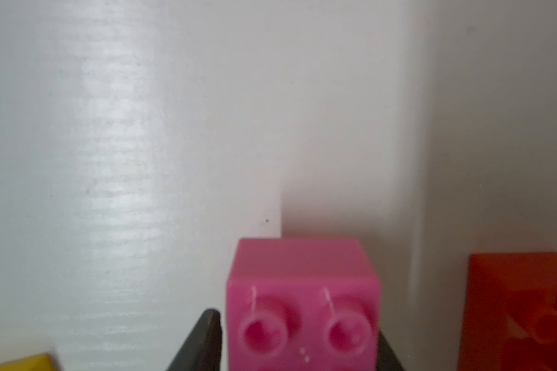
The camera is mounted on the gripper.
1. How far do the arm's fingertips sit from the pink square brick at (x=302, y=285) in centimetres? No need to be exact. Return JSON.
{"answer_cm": 4}
